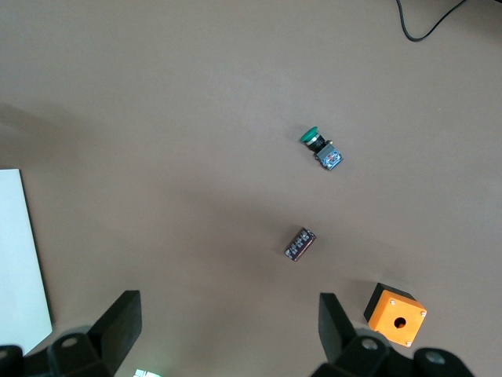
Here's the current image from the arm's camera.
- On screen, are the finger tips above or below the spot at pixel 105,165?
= below
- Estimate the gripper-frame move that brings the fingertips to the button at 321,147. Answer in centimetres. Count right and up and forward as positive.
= (13.9, 9.1, 40.4)
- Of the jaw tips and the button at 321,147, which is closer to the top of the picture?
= the button at 321,147
